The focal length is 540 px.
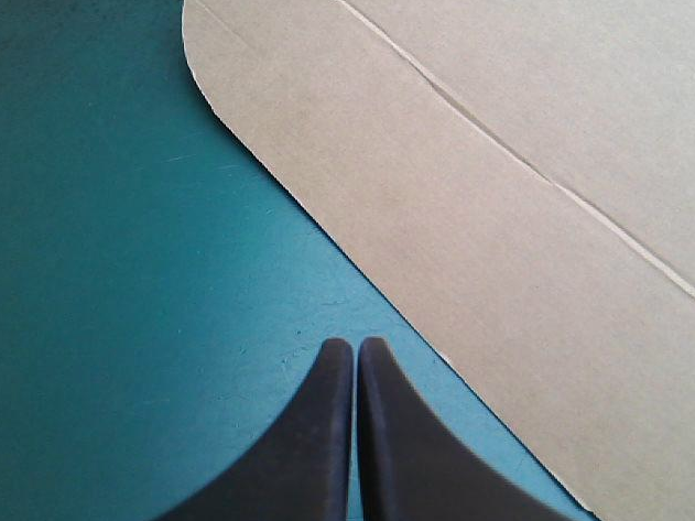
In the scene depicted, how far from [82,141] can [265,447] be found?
29.4 cm

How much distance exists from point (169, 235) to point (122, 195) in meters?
0.038

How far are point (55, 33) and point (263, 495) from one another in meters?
0.383

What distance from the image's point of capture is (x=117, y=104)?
0.327 meters

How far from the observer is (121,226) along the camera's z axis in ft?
0.990

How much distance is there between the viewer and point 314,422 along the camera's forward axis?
0.280 ft

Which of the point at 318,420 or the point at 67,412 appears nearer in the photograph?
the point at 318,420

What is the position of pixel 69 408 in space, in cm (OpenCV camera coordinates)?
(-13.1, 6.9, 26.2)

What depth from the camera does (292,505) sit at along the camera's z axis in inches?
2.51

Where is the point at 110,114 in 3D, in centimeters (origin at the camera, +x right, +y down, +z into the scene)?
(-14.2, -8.8, 32.4)

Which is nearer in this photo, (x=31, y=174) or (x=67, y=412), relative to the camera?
(x=67, y=412)

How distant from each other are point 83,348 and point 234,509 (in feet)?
0.795

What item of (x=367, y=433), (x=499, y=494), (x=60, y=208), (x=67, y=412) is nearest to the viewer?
(x=499, y=494)

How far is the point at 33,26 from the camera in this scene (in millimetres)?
359

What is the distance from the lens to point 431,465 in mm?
74

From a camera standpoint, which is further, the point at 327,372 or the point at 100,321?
the point at 100,321

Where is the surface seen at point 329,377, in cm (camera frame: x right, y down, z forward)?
(-0.3, 2.1, 10.0)

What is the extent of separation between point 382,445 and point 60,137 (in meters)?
0.310

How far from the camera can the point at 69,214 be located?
0.996 ft

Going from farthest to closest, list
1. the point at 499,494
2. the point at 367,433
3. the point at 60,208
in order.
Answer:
the point at 60,208, the point at 367,433, the point at 499,494

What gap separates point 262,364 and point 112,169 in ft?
0.483

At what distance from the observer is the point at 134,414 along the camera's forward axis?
26.2 centimetres

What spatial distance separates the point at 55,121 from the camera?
320mm
